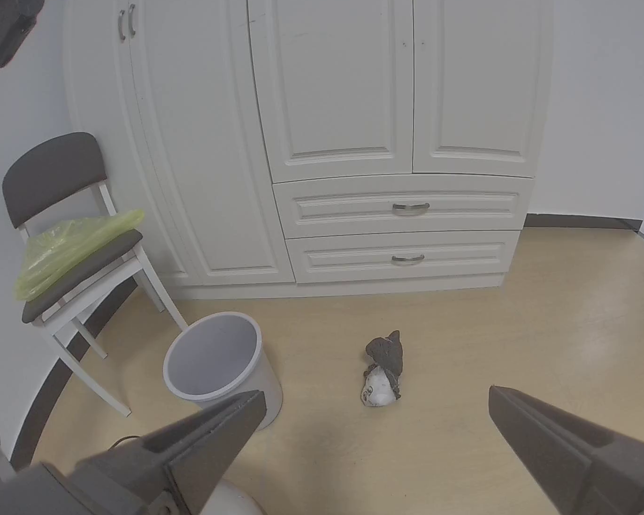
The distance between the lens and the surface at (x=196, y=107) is 600 mm.
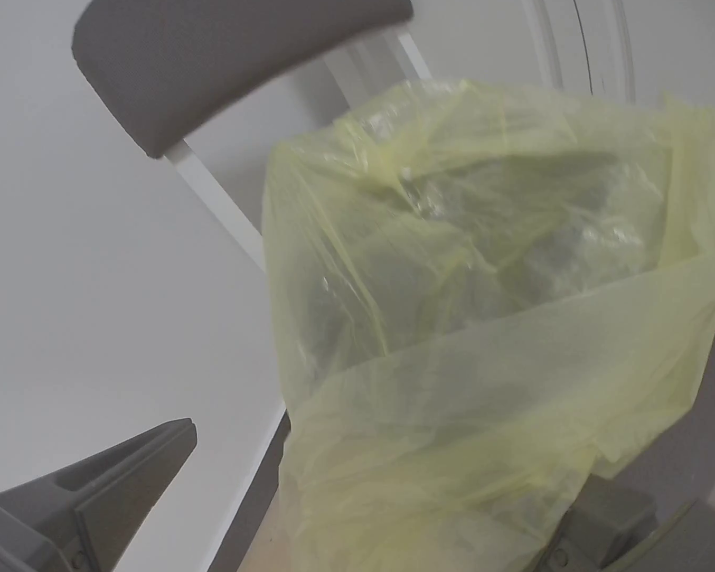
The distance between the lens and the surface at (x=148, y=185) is 329 mm.
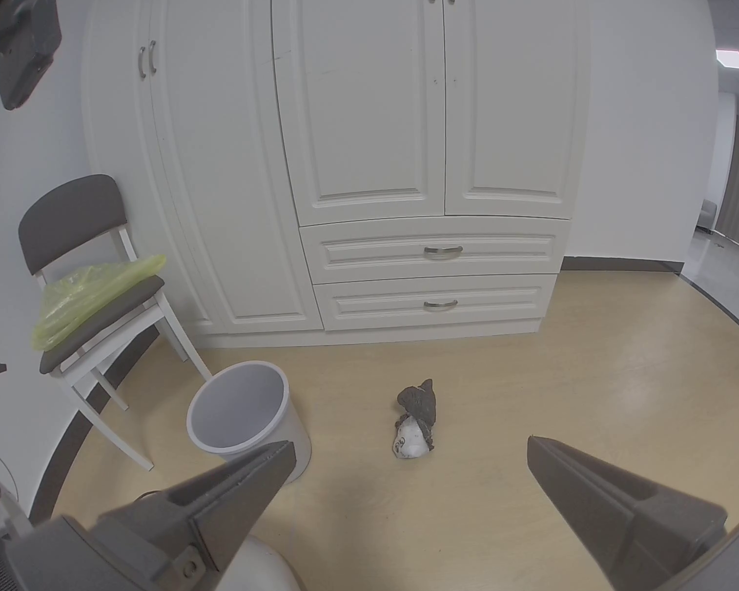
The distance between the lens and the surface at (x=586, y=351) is 706 mm.
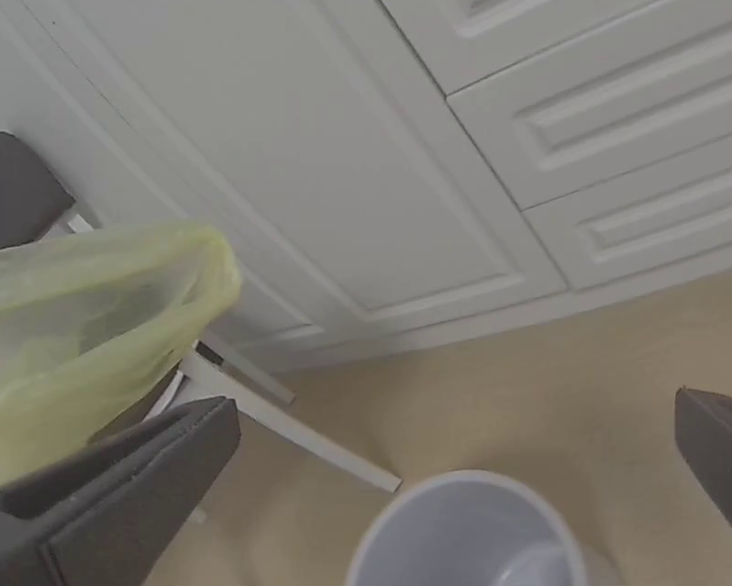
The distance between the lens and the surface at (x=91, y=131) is 629 mm.
